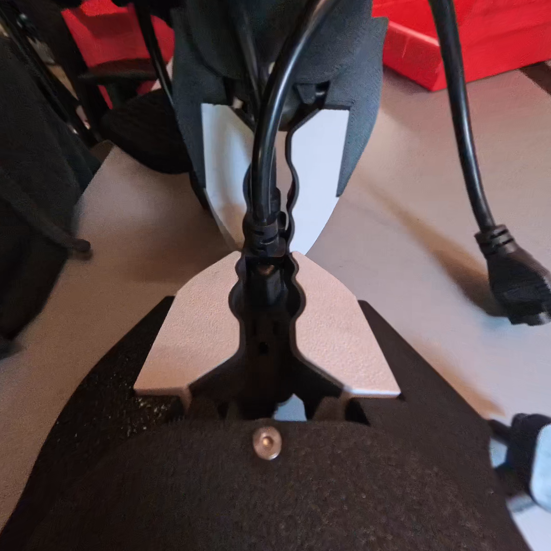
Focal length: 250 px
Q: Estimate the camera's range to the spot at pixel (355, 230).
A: 0.219 meters.
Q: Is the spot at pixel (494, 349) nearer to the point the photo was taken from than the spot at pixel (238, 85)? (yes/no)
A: No.
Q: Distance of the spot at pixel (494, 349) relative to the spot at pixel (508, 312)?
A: 0.027 meters.
